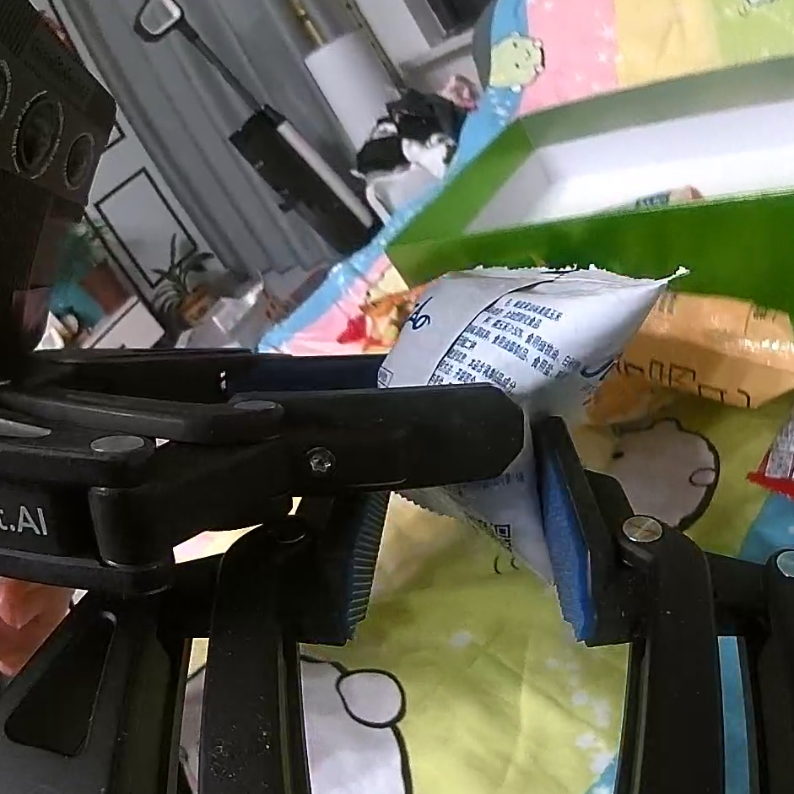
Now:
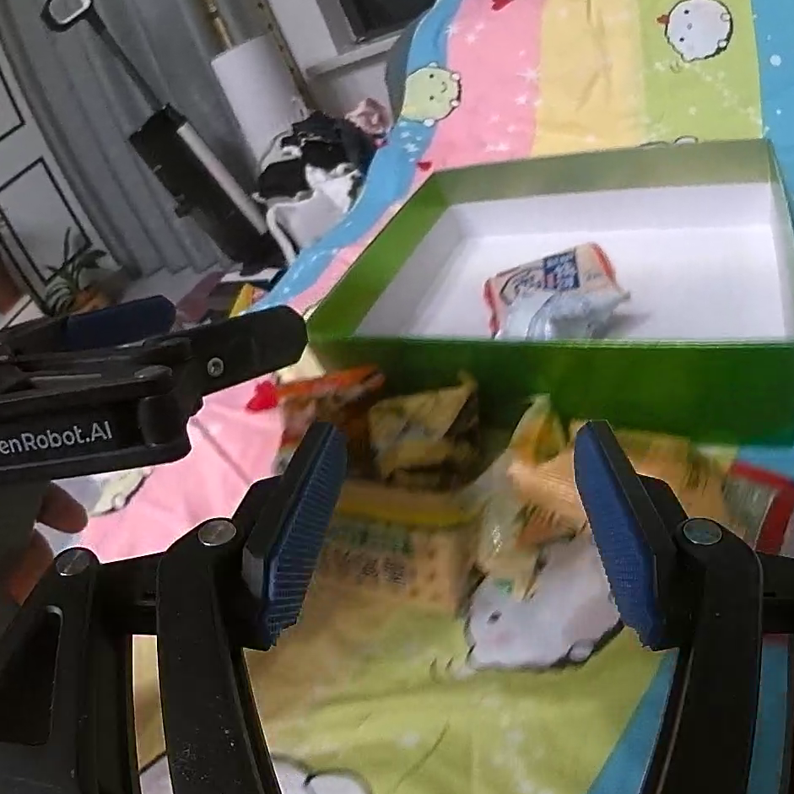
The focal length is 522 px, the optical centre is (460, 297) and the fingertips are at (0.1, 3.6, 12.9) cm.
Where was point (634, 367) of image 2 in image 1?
[707, 231]
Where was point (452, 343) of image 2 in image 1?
[529, 229]
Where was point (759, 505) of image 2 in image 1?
out of view
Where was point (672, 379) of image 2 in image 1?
[748, 243]
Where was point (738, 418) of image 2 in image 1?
out of view
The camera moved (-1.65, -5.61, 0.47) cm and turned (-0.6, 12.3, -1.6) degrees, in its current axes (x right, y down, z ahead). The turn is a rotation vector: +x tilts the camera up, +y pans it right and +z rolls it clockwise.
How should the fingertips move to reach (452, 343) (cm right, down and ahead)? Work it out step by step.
Match in image 1: (529, 229)
Lens distortion: small
Without the rotation = (529, 229) rotated by (0.6, -12.3, 1.6) degrees = (418, 224)
Parallax in y = 224 - 343 = -119 px
Pixels from centre = 224 - 297 = -73 px
Depth = (focal length * move down - pixels from centre * move ahead) / parallax = (522 * (-5.61) - (-73) * 0.47) / (-119) = (-2928.42 - (-34.31)) / (-119) = -2894.11 / (-119) = 24.3 cm
Right of the camera = (x - centre x) * depth / focal length = (452 - 460) * 24.3 / 522 = -0.4 cm
Down from the camera = (y - centre y) * depth / focal length = (343 - 297) * 24.3 / 522 = 2.1 cm
Offset = (right, down, depth) - fingertips = (-0.4, 2.1, 24.3) - (0.1, 3.6, 12.9) = (-0.5, -1.5, 11.4) cm
Is that point where the fingertips would close? no
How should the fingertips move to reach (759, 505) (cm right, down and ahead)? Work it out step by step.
Match in image 1: out of view, so can't triangulate
Depth ≈ 17.7 cm
Right of the camera ≈ 12.3 cm
Down from the camera ≈ 8.5 cm
Offset = (right, down, depth) - fingertips = (12.3, 8.5, 17.7) - (0.1, 3.6, 12.9) = (12.2, 4.9, 4.8) cm
Is that point where the fingertips would close? no
